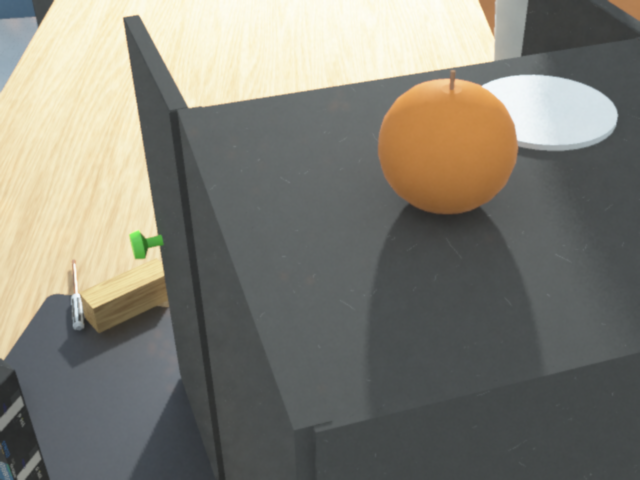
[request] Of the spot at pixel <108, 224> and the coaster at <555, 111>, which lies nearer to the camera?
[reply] That would be the coaster at <555, 111>.
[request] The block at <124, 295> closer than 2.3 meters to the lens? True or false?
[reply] true
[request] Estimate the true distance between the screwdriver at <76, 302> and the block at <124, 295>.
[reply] It comes to 0.070 meters.
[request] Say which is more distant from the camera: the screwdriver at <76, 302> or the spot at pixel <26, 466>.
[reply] I think the screwdriver at <76, 302>.
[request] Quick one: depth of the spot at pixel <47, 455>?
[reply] It's about 0.880 meters away.
